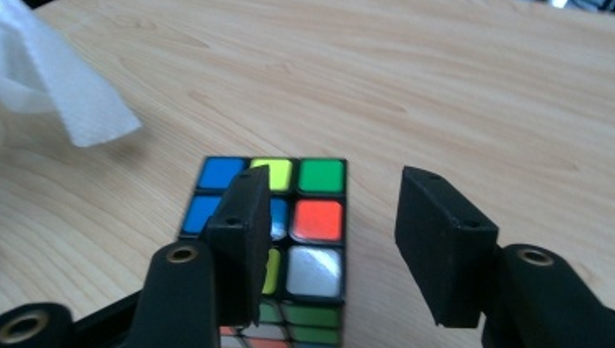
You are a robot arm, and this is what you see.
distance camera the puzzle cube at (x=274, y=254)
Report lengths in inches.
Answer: The puzzle cube at (x=274, y=254) sits about 3.6 inches away.
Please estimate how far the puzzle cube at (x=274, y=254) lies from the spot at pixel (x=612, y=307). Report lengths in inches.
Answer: Around 5.8 inches.
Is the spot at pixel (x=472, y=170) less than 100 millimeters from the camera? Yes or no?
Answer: no
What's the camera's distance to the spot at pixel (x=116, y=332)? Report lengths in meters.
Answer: Looks like 0.062 meters.
